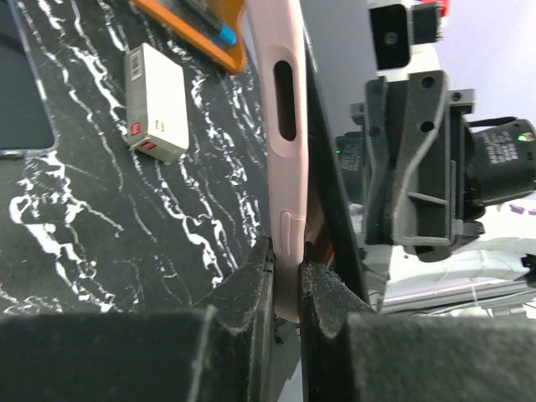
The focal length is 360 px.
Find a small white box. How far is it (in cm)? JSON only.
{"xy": [156, 100], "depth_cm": 37.0}
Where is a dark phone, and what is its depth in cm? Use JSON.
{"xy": [326, 176], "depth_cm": 12.1}
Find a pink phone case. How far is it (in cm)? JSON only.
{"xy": [284, 126], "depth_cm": 9.7}
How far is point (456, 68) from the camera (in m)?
0.632
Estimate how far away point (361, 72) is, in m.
0.685
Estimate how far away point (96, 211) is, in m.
0.311
